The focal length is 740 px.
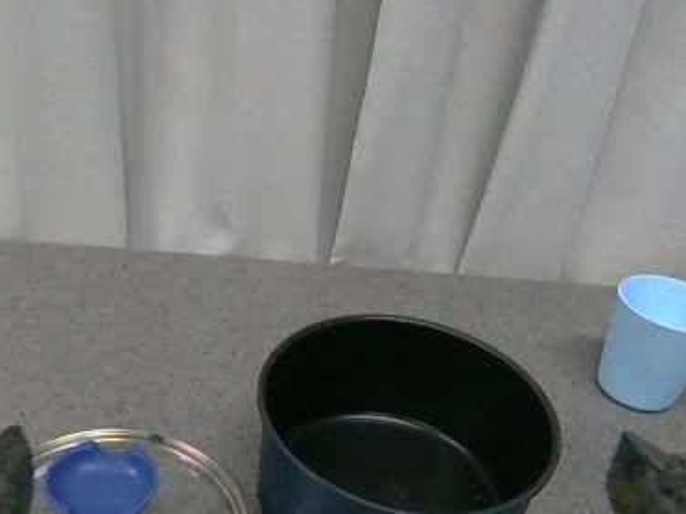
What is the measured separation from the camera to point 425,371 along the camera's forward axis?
0.498m

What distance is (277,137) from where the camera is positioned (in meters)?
0.650

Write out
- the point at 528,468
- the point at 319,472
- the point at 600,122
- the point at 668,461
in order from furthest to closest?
the point at 600,122 → the point at 319,472 → the point at 528,468 → the point at 668,461

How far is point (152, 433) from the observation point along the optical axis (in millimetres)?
465

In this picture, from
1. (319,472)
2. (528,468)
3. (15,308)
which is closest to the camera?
(528,468)

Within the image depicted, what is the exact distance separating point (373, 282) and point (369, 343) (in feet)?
0.707

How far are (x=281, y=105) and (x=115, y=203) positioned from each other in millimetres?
182

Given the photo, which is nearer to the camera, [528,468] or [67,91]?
[528,468]

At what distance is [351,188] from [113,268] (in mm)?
230

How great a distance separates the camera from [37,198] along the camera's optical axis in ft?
2.184

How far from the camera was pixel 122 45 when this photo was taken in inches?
24.20

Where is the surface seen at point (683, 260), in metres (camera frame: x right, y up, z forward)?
(0.322, -0.005, 0.750)

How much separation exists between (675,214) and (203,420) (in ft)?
1.573

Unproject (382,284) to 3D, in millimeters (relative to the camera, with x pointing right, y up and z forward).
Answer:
(36, -27, 703)

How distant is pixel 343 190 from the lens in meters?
0.689

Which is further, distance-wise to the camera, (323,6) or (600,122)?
(600,122)

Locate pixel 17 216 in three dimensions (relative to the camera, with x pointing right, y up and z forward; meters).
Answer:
(-0.311, 0.040, 0.676)

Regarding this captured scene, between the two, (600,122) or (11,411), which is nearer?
(11,411)

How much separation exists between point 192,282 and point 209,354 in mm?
110

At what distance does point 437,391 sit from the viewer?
50.1 centimetres

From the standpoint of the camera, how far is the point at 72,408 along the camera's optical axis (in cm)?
49.4

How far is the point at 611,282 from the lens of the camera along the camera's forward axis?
0.759 m

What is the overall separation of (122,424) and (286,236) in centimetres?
27.1
